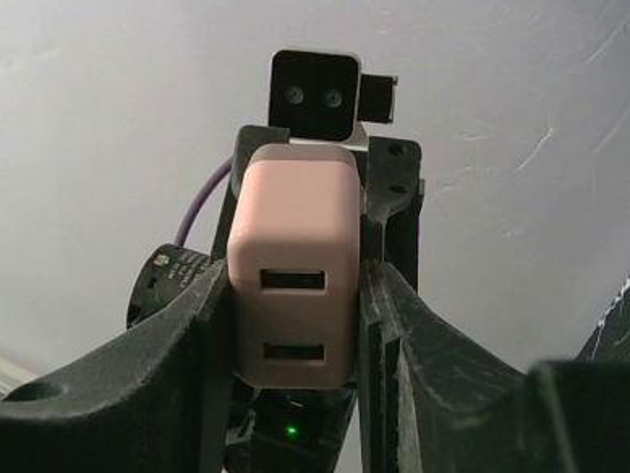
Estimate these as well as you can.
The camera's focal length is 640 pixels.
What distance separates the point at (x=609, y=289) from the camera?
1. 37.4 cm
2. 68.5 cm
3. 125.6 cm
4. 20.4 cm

2

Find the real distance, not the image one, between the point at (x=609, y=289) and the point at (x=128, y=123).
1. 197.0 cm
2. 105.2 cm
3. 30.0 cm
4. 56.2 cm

4

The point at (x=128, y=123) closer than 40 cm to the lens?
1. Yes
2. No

2

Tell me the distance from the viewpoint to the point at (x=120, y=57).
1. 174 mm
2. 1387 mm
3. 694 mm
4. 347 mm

3

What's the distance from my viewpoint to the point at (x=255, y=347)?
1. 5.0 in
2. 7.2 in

1

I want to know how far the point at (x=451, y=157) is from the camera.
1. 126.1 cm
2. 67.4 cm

2

